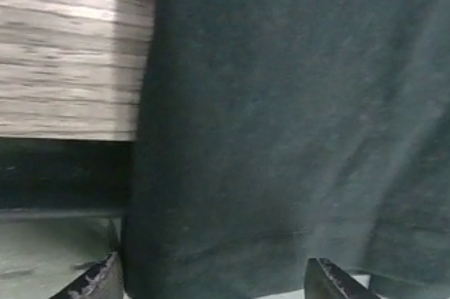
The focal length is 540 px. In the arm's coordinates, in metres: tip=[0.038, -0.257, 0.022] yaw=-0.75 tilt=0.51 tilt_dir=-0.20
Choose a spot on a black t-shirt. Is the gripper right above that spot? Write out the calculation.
Black t-shirt: at (408, 66)
Spot straight below the gripper: (216, 272)
Error right in the picture ≈ 0.063 m
Error up in the picture ≈ 0.047 m
Picture right, in the arm's axes = (cos(yaw), sin(yaw)) = (cos(-0.75), sin(-0.75)) = (0.732, -0.682)
Picture up, in the arm's axes = (-sin(yaw), cos(yaw)) = (0.682, 0.732)
Move = error right × picture right + error up × picture up = 0.063 × (0.732, -0.682) + 0.047 × (0.682, 0.732) = (0.078, -0.009) m
Target = tip + move = (0.038, -0.257) + (0.078, -0.009) = (0.116, -0.266) m
Length of the move = √(0.078² + (-0.009)²) = 0.079 m
Lined up (within 0.02 m)? 0.079 ≥ 0.02, so no
